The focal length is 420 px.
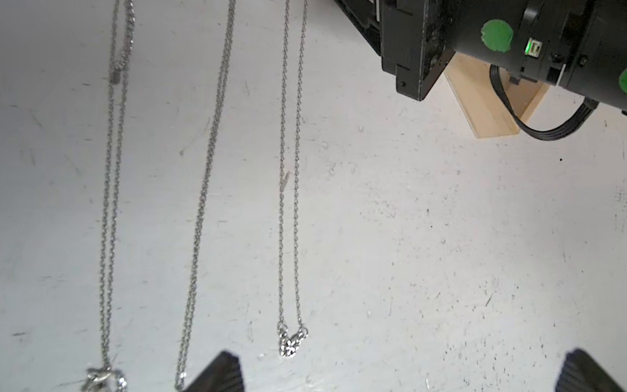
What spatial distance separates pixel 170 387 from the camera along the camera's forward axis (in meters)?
0.204

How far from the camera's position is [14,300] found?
0.584 feet

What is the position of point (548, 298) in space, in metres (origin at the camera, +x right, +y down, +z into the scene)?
(0.210, 0.087, 0.354)

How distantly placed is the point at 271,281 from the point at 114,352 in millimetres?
67

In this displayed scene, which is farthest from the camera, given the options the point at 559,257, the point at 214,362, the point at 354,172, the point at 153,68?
the point at 559,257

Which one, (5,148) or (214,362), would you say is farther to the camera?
(5,148)

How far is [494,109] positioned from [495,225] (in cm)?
9.2

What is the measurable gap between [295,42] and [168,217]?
0.104 meters

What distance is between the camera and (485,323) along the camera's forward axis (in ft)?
1.013

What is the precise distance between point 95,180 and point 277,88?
88 mm

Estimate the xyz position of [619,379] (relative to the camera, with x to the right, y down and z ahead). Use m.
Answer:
(0.330, 0.187, 0.423)

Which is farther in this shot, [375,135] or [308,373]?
[375,135]

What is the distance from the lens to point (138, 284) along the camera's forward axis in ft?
0.646

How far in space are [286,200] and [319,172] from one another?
2.4cm

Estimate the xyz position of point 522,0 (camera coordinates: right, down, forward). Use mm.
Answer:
(85, -74, 149)

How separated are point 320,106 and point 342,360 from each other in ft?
0.436

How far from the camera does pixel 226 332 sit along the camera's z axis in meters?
0.215

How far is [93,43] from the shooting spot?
0.607 feet

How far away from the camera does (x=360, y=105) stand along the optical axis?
0.251 metres

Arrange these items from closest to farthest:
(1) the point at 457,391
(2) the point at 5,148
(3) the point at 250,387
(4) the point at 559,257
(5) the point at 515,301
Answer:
(2) the point at 5,148, (3) the point at 250,387, (1) the point at 457,391, (5) the point at 515,301, (4) the point at 559,257

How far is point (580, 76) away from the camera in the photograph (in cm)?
14.7

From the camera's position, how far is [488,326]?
0.311 metres

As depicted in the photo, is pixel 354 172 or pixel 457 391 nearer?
pixel 354 172
